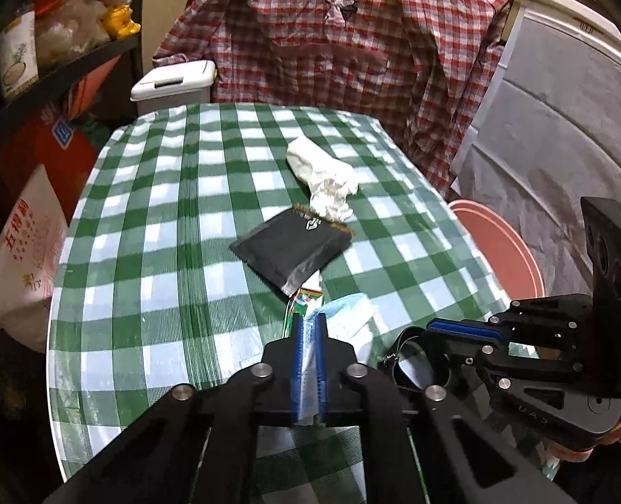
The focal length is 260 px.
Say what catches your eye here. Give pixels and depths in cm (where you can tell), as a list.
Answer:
- crumpled white tissue (326, 178): 23.7 cm
- small green wrapper (308, 298): 18.2 cm
- black band (409, 368)
- face mask (343, 318): 14.1 cm
- plaid shirt (351, 49): 50.0 cm
- black packet (293, 248): 20.6 cm

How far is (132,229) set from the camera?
198mm

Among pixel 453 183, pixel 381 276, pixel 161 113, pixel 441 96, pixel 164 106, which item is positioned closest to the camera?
pixel 381 276

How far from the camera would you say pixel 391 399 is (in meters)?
0.063

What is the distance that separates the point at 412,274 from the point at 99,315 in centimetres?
27.8

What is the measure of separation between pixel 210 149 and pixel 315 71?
0.487m

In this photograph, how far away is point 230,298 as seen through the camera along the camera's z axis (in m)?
0.181

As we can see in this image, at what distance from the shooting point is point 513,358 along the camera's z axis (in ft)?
0.303

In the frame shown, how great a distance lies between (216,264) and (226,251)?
1.5cm

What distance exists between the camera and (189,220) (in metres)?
0.217

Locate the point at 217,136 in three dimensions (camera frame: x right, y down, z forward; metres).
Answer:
(-0.129, -0.162, 0.313)

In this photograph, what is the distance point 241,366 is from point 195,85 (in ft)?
1.784

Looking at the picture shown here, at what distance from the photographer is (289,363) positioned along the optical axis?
0.276 ft

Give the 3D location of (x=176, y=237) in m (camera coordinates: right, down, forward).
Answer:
(-0.118, -0.013, 0.203)

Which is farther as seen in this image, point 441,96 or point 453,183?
point 453,183

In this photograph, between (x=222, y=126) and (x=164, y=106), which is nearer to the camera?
(x=222, y=126)

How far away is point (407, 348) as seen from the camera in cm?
18.1

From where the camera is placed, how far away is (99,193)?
214mm
